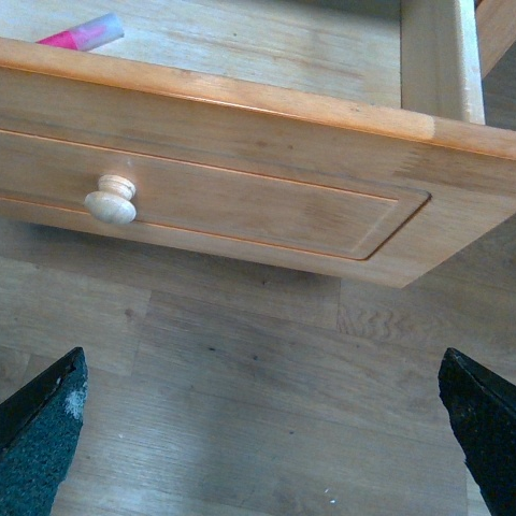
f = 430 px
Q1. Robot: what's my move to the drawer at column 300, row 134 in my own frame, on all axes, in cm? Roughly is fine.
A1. 2 cm to the right, then 3 cm up, then 9 cm forward.

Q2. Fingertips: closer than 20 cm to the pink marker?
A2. No.

